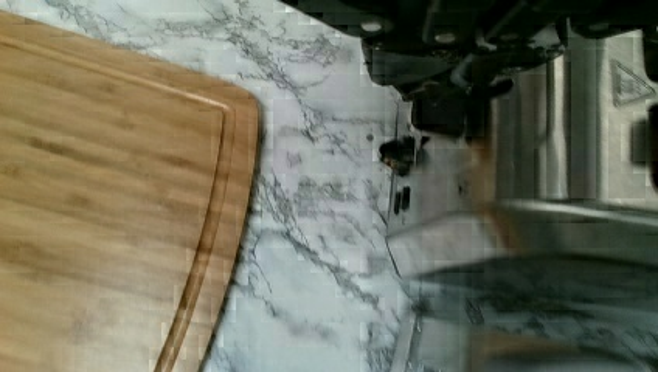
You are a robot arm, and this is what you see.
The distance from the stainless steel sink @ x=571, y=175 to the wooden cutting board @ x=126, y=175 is 27 centimetres.
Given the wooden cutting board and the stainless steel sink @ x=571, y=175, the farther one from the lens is the wooden cutting board.
